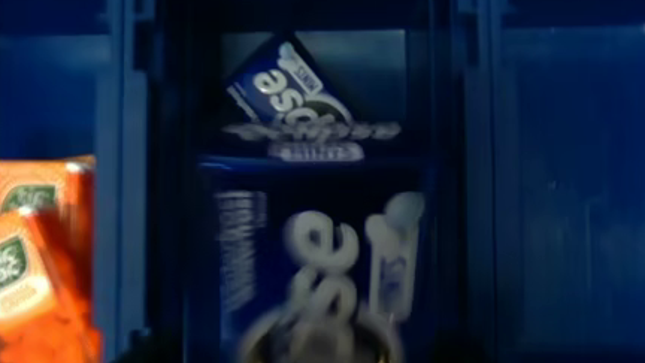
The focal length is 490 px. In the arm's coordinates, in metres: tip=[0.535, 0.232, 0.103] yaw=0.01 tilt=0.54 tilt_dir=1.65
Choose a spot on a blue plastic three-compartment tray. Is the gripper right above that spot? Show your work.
Blue plastic three-compartment tray: pixel (44, 35)
Going straight down, the gripper lands at: (326, 263)
Error right in the picture ≈ -0.123 m
Error up in the picture ≈ 0.094 m
Picture right, in the arm's axes = (cos(yaw), sin(yaw)) = (cos(0.01), sin(0.01)) = (1.000, 0.010)
Picture up, in the arm's axes = (-sin(yaw), cos(yaw)) = (-0.010, 1.000)
Move = error right × picture right + error up × picture up = -0.123 × (1.000, 0.010) + 0.094 × (-0.010, 1.000) = (-0.124, 0.093) m
Target = tip + move = (0.535, 0.232) + (-0.124, 0.093) = (0.411, 0.325) m
Distance to move = √((-0.124)² + 0.093²) = 0.155 m
Lined up (within 0.02 m)? 0.155 ≥ 0.02, so no
